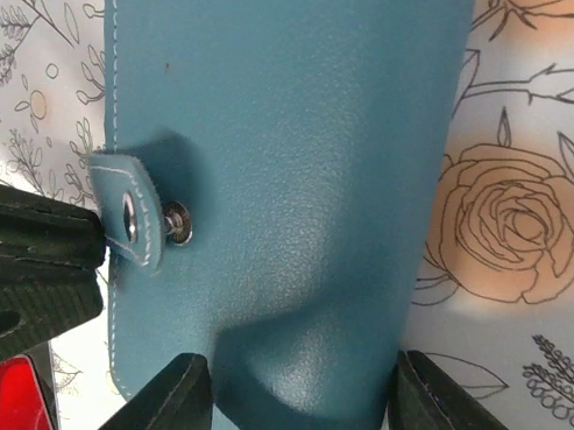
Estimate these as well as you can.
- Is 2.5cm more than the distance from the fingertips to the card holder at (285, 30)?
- no
